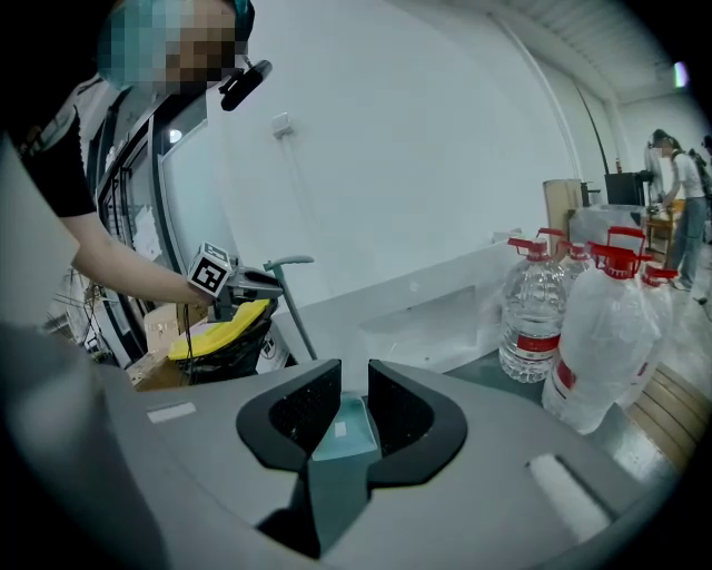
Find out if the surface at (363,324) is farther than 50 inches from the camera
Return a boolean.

false

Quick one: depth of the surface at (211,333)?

Around 41.4 centimeters.

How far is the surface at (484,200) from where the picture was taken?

About 63.2 centimeters.

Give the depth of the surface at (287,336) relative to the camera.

Its depth is about 58.2 centimeters.

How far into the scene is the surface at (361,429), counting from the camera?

Approximately 54.4 centimeters.

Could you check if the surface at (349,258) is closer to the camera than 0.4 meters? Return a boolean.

false

